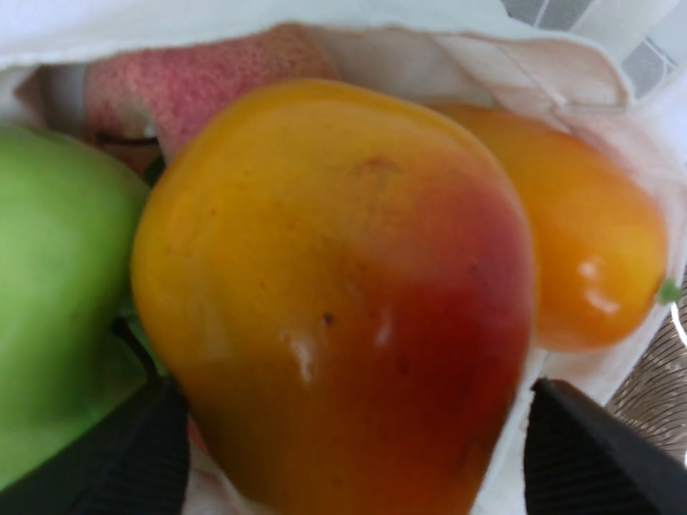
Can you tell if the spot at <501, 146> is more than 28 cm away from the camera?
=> no
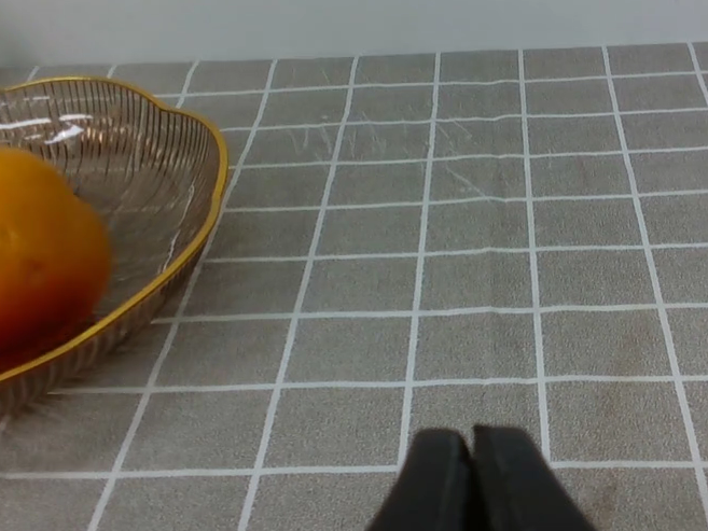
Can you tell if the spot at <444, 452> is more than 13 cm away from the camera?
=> no
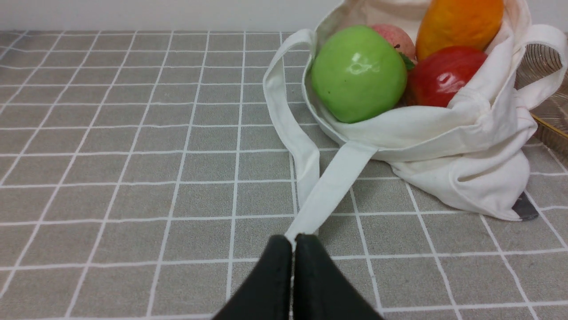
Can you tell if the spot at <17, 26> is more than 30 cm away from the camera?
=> yes
